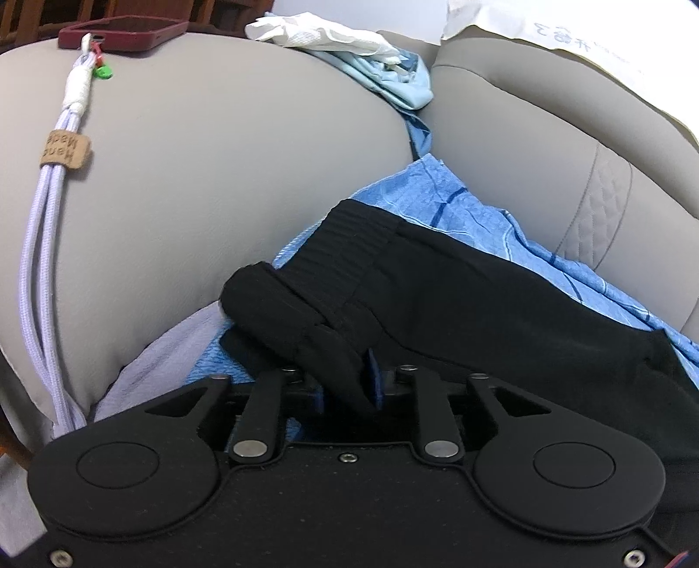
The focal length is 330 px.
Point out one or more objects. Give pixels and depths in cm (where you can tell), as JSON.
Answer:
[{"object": "grey cushion", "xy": [227, 153], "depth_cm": 19.3}, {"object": "black pants", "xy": [459, 297]}, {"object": "lavender cord strap", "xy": [47, 227]}, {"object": "blue checked cloth", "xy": [450, 205], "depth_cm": 43.3}, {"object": "red phone", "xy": [122, 32]}]

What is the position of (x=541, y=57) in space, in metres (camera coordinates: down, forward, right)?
(-0.398, 0.416, 0.350)

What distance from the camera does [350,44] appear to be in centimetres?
38.0

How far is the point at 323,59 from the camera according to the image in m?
0.396

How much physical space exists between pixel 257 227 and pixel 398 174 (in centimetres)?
23.6

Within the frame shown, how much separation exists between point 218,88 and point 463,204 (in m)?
0.372

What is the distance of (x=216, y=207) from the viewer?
0.600 feet

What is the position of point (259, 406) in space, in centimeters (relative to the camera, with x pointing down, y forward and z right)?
(3.3, 7.7, -2.3)

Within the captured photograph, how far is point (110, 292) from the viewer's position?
12.3 cm

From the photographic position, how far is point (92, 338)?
0.114 meters

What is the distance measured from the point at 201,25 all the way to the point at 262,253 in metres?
0.979

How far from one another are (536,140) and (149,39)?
1.784 ft

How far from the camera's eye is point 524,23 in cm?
41.5

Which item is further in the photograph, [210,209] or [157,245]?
[210,209]

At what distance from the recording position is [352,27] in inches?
29.05

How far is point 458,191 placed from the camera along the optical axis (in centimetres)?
47.1

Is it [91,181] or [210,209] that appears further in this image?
[210,209]

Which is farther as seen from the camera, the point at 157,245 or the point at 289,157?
the point at 289,157
